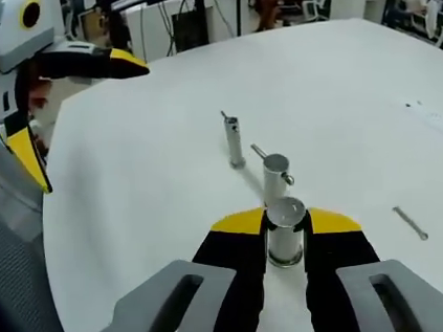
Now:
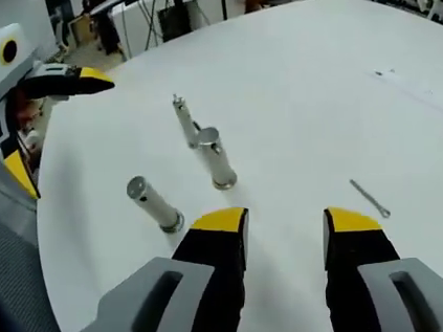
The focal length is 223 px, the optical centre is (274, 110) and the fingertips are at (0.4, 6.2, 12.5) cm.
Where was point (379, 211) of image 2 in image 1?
[418, 233]
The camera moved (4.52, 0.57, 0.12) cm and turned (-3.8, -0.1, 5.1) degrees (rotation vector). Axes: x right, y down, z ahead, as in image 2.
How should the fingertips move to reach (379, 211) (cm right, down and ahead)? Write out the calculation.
Match in image 1: (418, 233)
Lens distortion: too large to triangulate
Estimated depth ≈ 17.3 cm
Right of the camera ≈ 9.6 cm
Down from the camera ≈ 9.2 cm
From the fingertips = (right, down, depth) - fingertips = (9.6, 9.2, 17.3) - (0.4, 6.2, 12.5) = (9.2, 3.0, 4.8) cm
Would the fingertips close on that exact spot? no
